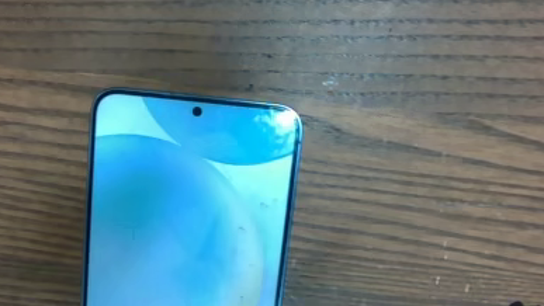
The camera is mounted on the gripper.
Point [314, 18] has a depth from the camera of 17.3 cm.
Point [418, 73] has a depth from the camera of 17.8 cm.
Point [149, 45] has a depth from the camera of 16.8 cm.
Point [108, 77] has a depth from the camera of 16.8 cm.
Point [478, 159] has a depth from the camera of 18.3 cm.
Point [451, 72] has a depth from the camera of 17.9 cm.
